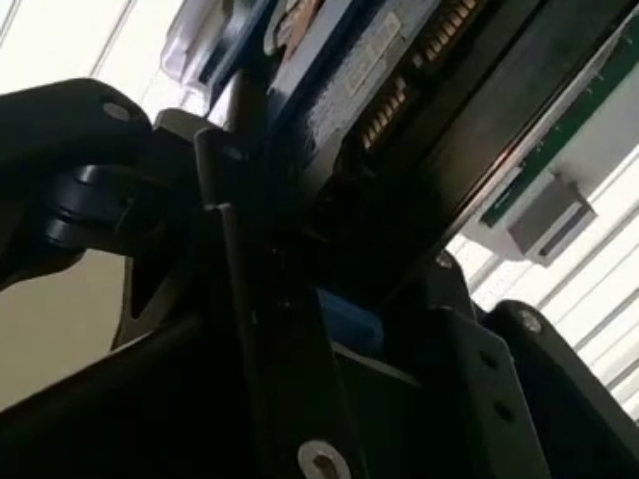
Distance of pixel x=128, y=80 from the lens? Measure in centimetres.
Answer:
About 28.2 cm from the camera.
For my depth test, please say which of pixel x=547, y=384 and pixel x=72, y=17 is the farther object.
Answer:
Pixel x=72, y=17 is deeper.
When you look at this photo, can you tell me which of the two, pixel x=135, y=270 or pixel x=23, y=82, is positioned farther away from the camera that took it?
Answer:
Pixel x=23, y=82 is deeper.
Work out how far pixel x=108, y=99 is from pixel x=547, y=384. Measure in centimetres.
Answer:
Somewhere around 8.2 cm.
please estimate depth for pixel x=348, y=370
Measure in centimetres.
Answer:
Around 9.1 cm.
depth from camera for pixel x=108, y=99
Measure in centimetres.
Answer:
Somewhere near 10.3 cm.
